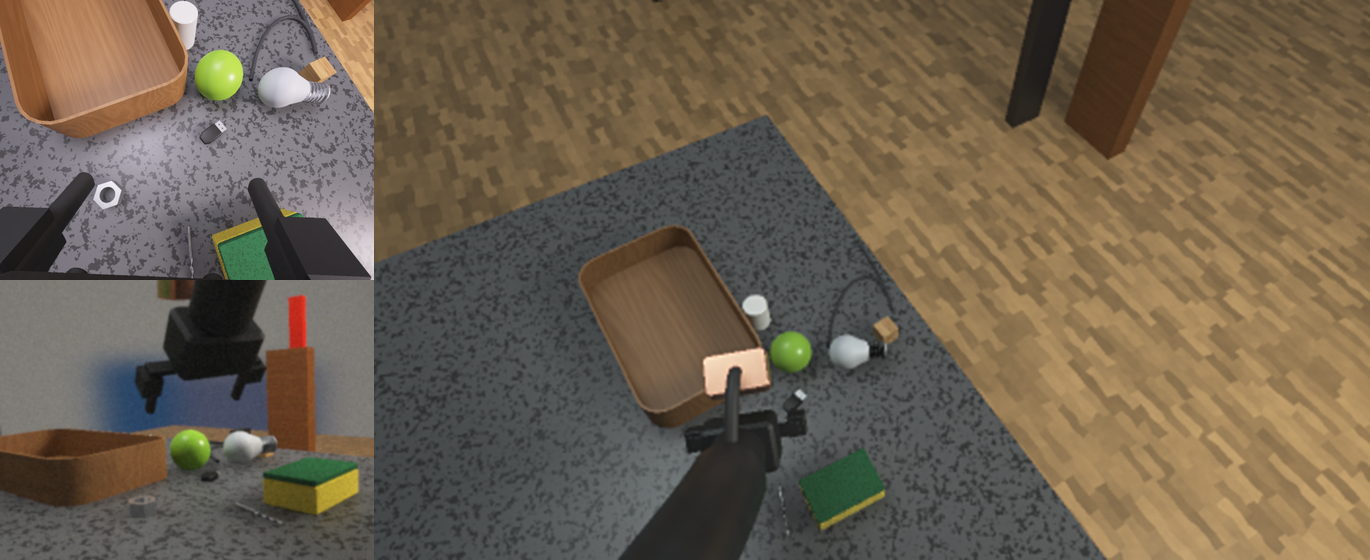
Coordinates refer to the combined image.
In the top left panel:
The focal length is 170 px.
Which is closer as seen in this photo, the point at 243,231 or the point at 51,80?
the point at 243,231

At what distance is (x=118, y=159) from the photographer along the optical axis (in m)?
0.20

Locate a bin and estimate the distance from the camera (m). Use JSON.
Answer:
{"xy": [89, 59], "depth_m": 0.230}

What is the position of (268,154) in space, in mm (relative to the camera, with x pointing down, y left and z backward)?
(18, -103, -217)

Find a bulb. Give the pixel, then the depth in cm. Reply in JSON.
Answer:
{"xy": [290, 89], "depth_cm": 19.0}

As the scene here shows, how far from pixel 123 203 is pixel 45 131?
0.429 ft

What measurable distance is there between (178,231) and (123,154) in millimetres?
109

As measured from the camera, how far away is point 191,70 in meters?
0.24

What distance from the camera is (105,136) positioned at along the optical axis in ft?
0.69

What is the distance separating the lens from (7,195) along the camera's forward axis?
0.19 meters

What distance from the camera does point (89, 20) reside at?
24.4 centimetres

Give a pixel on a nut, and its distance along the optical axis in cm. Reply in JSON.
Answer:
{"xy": [101, 194], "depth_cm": 18.7}

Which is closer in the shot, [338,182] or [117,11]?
[338,182]

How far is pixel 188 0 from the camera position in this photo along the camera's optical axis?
0.27 meters

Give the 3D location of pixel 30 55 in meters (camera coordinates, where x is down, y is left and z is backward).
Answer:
(-0.105, 0.195, -0.213)

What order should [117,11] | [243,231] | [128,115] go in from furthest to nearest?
[117,11], [128,115], [243,231]

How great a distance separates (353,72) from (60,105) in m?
1.55

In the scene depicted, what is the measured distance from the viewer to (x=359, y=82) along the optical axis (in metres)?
1.08

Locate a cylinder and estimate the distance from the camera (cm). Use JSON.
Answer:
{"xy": [184, 21], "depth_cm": 20.2}

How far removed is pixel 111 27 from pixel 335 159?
35.2 centimetres

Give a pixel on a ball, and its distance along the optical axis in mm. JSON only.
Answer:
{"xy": [219, 74], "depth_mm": 180}

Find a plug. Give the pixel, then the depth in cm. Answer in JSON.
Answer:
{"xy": [212, 132], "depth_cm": 21.0}

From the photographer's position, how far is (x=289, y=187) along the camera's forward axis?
0.21m
